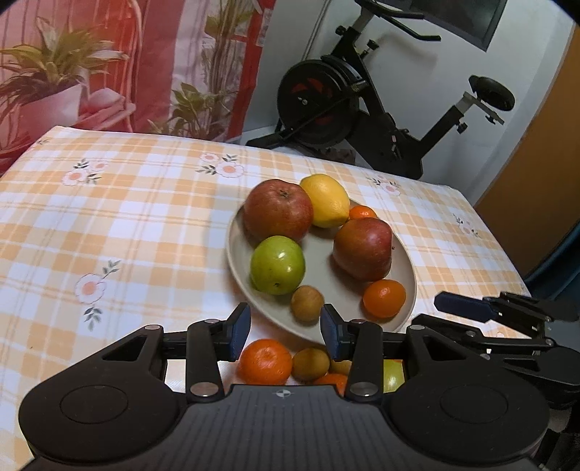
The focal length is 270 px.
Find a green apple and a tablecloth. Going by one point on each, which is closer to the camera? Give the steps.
Green apple: at (277, 265), depth ≈ 20.7 cm
Tablecloth: at (109, 217), depth ≈ 24.1 cm
Depths: 20.7 < 24.1
Answer: green apple
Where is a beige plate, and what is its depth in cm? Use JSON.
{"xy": [408, 261], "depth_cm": 27.6}
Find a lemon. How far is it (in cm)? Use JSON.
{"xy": [326, 199], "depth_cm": 27.0}
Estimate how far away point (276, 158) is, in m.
0.40
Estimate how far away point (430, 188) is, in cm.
50.0
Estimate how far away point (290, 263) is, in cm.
21.0
